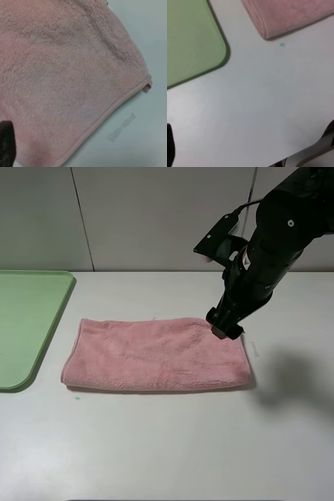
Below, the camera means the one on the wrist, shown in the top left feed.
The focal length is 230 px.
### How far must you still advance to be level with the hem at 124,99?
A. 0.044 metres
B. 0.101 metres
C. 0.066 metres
B.

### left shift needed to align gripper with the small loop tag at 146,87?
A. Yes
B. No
B.

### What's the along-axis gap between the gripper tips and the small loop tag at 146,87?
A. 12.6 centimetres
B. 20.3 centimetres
A.

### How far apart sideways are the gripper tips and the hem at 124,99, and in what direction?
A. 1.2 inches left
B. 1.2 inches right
B.

